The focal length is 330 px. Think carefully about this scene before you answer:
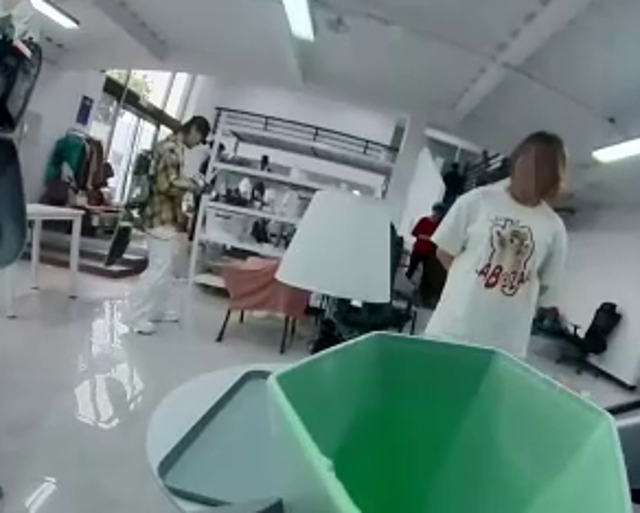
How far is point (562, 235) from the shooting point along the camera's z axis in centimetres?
100.9

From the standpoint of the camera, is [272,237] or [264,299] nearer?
[264,299]

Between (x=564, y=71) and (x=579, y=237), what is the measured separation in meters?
3.24

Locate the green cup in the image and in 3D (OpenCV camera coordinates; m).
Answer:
(456,489), at (0.046, 0.085, 0.094)

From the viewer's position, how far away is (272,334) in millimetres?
2865

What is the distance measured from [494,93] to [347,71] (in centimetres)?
163.1

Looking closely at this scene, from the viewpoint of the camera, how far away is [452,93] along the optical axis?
11.166 ft

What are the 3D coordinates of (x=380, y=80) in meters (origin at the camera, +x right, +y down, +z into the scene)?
(0.583, -2.031, 3.694)

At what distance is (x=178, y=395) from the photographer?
0.51m

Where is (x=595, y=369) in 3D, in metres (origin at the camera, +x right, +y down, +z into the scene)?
(3.855, 1.476, 3.417)

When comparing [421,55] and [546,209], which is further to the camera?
[421,55]

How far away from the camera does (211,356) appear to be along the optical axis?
2.25m

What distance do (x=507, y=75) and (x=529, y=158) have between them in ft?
7.36

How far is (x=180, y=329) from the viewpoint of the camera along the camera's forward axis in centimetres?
263.7

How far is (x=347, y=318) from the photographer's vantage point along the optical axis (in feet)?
7.91

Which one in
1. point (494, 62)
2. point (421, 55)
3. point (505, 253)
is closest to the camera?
point (505, 253)

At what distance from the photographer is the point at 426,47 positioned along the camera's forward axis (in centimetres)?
280.2

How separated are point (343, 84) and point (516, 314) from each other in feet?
12.46
